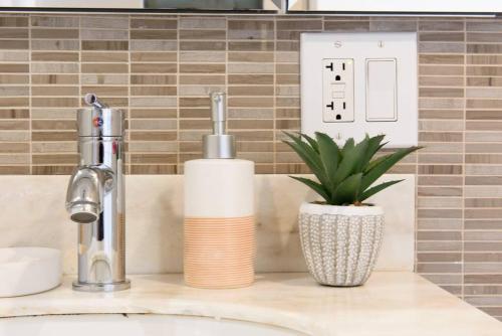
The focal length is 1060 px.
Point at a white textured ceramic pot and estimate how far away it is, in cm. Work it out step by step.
Pixel: (340, 241)
Edges: (301, 204), (370, 271)
Size in the image = sqrt((370 - 301)**2 + (271 - 204)**2) = 96 px
Actual size ~ 9.0 cm
Distance = focal length * actual size / size in the image = 1060 * 9.0 / 96 = 99.4 cm
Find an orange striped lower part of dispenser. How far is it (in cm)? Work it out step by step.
Pixel: (219, 252)
Edges: (185, 272), (254, 231)
Size in the image = sqrt((254 - 185)**2 + (272 - 231)**2) = 80 px
Actual size ~ 7.6 cm
Distance = focal length * actual size / size in the image = 1060 * 7.6 / 80 = 100.7 cm
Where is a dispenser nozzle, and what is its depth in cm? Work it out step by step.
Pixel: (219, 134)
Edges: (218, 93), (219, 158)
Size in the image = sqrt((219 - 218)**2 + (158 - 93)**2) = 65 px
Actual size ~ 6.2 cm
Distance = focal length * actual size / size in the image = 1060 * 6.2 / 65 = 101.1 cm
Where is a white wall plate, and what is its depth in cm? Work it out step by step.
Pixel: (360, 86)
Edges: (301, 65), (417, 105)
Size in the image = sqrt((417 - 301)**2 + (105 - 65)**2) = 123 px
Actual size ~ 12.8 cm
Distance = focal length * actual size / size in the image = 1060 * 12.8 / 123 = 110.3 cm
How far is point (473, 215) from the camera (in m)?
1.123
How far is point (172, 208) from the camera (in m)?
1.089
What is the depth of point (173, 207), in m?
1.089
